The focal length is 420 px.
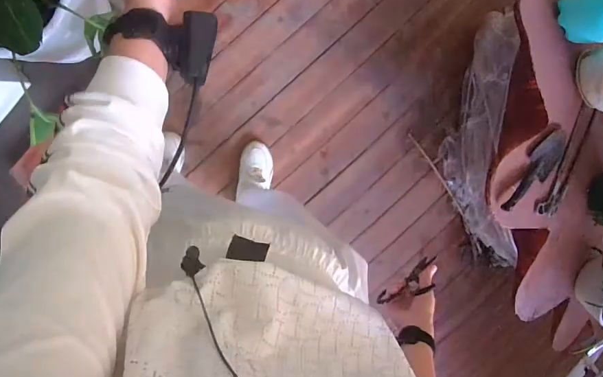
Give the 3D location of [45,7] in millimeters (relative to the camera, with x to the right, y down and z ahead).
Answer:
(-490, -382, 684)

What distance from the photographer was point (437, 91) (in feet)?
4.533

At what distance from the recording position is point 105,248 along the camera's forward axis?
8.98 inches

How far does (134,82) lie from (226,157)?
1015 millimetres

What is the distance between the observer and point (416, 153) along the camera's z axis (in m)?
1.423

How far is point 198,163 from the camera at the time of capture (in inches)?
51.26

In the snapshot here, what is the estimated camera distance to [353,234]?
143.8cm

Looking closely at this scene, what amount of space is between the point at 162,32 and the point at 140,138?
0.114 meters

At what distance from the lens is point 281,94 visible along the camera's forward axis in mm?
1316

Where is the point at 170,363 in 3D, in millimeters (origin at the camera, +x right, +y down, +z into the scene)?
(-67, 97, 210)

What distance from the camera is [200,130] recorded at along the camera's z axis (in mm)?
1269

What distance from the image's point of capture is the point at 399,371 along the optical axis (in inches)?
12.68

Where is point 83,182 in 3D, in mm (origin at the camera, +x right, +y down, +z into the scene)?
(-140, -4, 248)

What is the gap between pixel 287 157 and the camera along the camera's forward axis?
135.8 cm
